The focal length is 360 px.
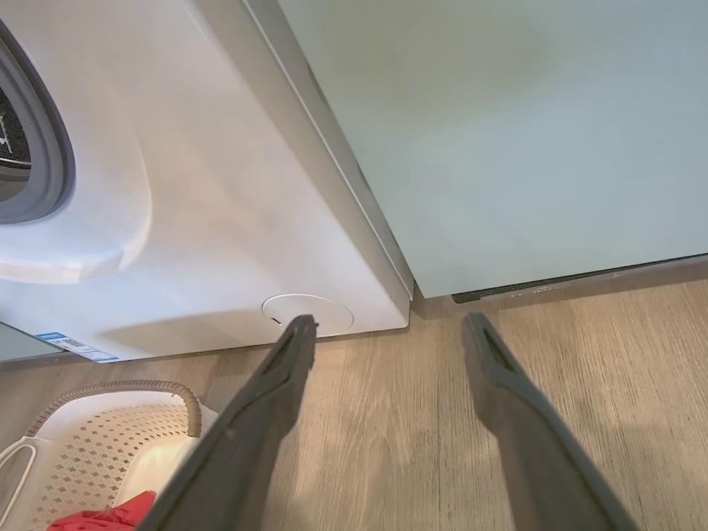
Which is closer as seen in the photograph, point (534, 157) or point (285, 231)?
point (534, 157)

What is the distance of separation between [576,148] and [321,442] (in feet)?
1.352

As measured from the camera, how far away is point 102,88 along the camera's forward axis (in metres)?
0.231

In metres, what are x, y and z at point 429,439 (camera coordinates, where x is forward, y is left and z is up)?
(0.389, -0.084, -0.194)

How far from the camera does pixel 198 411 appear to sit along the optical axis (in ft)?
1.188

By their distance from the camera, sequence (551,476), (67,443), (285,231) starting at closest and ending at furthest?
(551,476) < (285,231) < (67,443)

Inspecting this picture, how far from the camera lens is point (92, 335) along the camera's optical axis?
21.77 inches

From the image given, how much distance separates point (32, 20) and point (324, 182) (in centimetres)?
19.4

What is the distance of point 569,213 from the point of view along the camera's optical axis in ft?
0.886

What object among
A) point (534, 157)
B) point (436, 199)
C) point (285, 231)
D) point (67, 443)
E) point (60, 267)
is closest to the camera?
point (534, 157)

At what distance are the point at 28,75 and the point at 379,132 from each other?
237 millimetres

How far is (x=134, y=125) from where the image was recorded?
24.1 cm

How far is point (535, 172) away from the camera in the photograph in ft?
0.792

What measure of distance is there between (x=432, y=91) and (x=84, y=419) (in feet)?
1.878

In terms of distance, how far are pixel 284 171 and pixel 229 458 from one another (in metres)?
0.223

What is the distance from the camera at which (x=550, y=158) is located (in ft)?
0.758

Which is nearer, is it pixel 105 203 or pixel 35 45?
pixel 35 45

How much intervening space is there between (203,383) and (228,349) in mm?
63

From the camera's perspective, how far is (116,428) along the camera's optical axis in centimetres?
50.7

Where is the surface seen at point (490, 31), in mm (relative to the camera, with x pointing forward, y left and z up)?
(173, -69, 119)

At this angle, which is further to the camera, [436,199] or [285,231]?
[285,231]

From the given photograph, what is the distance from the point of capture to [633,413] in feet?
1.066

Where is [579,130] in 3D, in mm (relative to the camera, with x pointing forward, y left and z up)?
(211, -142, 85)
